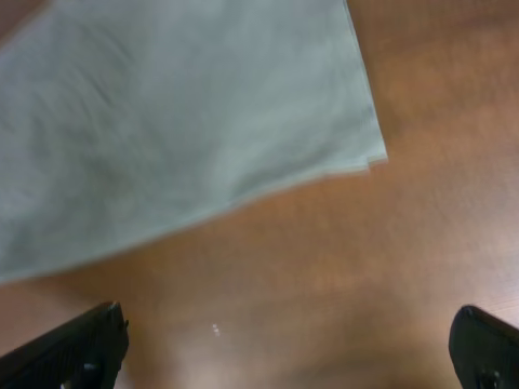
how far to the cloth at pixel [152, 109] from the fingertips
That's about 13.4 inches.
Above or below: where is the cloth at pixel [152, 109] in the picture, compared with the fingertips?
In the picture, the cloth at pixel [152, 109] is above the fingertips.
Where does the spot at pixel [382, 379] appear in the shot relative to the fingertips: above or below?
The spot at pixel [382, 379] appears below the fingertips in the shot.
